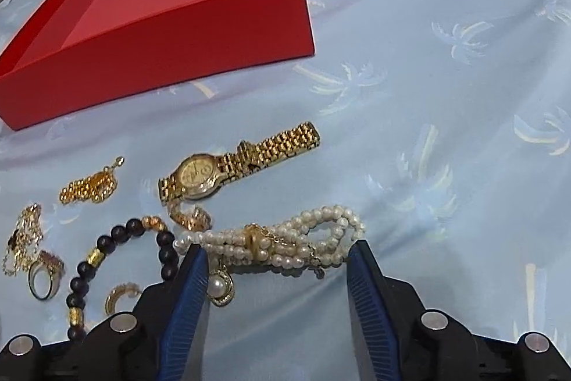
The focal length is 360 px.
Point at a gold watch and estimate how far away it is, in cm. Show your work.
Position in the image: (200, 175)
Edges: (159, 194), (312, 124)
Size in the image = sqrt((312 - 159)^2 + (194 - 124)^2) = 168 px
Physical size: about 7.7 cm
Distance = focal length * physical size / size in the image = 360 * 7.7 / 168 = 16.5 cm
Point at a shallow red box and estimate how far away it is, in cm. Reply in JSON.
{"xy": [168, 13], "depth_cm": 16.9}
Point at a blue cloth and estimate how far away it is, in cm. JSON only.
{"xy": [527, 118], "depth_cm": 14.1}
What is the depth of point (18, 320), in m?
0.131
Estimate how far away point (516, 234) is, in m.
0.112
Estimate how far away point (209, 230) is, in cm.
14.3
